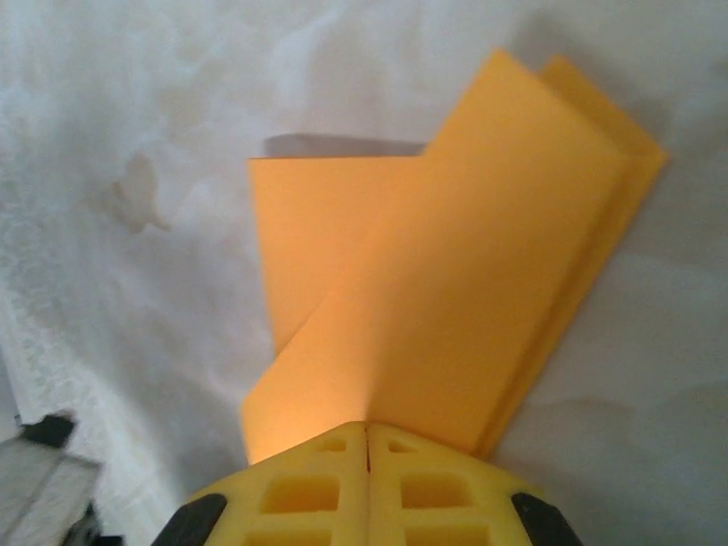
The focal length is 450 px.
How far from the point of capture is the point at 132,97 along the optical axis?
0.466 feet

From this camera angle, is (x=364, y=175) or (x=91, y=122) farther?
(x=91, y=122)

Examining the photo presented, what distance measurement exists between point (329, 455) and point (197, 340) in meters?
0.093

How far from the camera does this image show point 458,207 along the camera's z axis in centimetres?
6.9

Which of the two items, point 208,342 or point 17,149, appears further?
point 17,149

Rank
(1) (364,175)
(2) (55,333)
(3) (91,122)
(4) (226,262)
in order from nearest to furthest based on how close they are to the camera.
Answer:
(1) (364,175) → (4) (226,262) → (3) (91,122) → (2) (55,333)

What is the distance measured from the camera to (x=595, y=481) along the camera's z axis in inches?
2.68

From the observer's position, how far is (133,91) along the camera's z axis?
5.53 inches

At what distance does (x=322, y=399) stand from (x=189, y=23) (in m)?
0.098

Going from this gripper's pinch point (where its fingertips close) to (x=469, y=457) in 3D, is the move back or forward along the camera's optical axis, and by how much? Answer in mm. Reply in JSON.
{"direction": "back", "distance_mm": 18}

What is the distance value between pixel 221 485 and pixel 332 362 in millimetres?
36

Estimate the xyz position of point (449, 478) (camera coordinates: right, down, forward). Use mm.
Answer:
(14, 32, 71)

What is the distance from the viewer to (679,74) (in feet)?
0.163

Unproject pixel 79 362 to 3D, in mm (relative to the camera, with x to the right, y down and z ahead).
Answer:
(-181, 53, 280)

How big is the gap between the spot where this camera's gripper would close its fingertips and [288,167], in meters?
0.061

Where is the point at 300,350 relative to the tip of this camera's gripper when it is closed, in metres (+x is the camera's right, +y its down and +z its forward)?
(-0.016, -0.018, 0.012)

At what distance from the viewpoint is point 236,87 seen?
0.104 m

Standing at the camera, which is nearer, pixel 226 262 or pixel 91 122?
pixel 226 262

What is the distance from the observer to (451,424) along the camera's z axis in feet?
0.259

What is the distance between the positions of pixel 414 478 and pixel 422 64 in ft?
0.216

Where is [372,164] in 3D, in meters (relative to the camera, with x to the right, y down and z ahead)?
(0.001, -0.020, 0.080)

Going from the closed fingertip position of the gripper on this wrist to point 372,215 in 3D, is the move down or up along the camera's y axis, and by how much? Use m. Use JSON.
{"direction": "up", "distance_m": 0.047}

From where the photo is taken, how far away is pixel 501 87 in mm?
61

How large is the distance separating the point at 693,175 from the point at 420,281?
0.131 feet

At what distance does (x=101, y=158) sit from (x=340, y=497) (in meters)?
0.166

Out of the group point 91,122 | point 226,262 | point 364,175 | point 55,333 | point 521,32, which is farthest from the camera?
point 55,333

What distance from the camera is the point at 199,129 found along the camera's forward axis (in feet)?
0.393
